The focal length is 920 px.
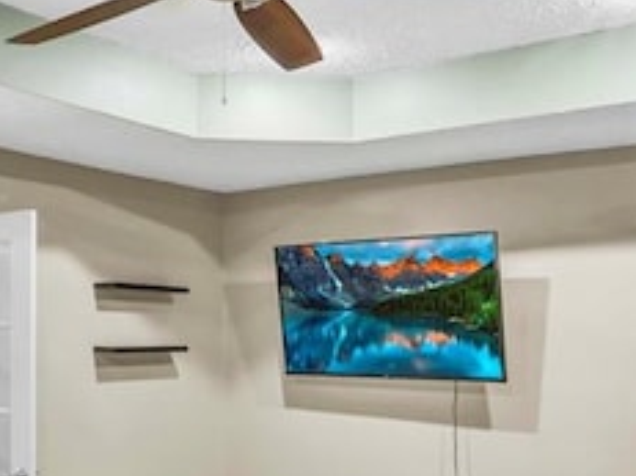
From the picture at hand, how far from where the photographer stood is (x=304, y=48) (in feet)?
8.44

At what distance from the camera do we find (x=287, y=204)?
532cm

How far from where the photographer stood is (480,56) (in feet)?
13.3

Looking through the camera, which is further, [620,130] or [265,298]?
[265,298]

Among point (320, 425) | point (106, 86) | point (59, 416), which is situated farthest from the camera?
point (320, 425)

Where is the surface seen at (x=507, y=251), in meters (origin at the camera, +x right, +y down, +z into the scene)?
(0.89, 0.09, 4.74)

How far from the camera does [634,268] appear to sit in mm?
4472

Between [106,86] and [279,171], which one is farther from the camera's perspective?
[279,171]

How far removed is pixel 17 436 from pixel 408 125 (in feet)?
6.93

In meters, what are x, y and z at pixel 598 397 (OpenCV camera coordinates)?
(1.25, 0.75, 4.48)

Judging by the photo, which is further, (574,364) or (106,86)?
(574,364)

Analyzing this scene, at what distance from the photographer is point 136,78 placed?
12.3 ft

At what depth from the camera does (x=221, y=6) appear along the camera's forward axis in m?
3.28

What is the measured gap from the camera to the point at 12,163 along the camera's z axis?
4.15 m

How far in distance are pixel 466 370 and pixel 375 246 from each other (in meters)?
0.74

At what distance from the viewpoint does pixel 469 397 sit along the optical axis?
474 cm

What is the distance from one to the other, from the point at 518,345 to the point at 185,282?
5.87 ft

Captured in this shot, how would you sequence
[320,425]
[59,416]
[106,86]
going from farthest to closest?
1. [320,425]
2. [59,416]
3. [106,86]

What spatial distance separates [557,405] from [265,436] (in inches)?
63.6

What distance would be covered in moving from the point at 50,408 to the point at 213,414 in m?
1.30

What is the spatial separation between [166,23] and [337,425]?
2503 millimetres

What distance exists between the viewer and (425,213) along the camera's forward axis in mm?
4934

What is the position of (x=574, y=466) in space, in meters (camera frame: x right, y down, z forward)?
(1.16, 1.08, 4.49)
